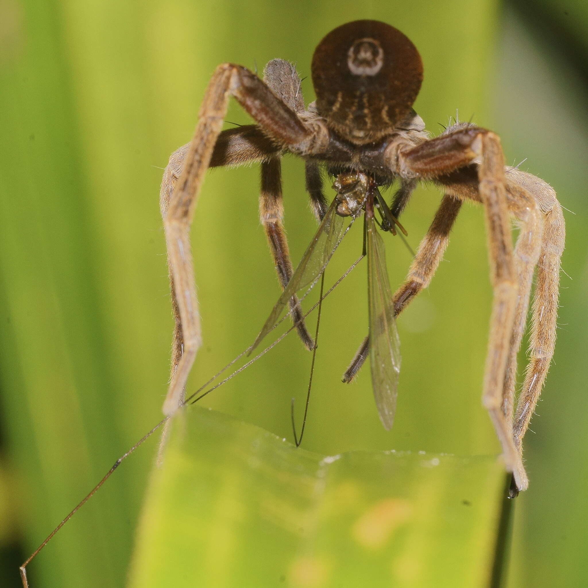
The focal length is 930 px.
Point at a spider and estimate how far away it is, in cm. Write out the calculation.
Location: (375, 157)
Endpoints: (206, 90), (555, 320)
Apparent size = sqrt((555 - 206)^2 + (320 - 90)^2) = 418 px
Physical size: about 2.8 cm
Depth = focal length * physical size / apparent size = 930 * 2.8 / 418 = 6.2 cm
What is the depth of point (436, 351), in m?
0.074
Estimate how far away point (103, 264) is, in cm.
7.1
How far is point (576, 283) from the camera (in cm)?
7.5
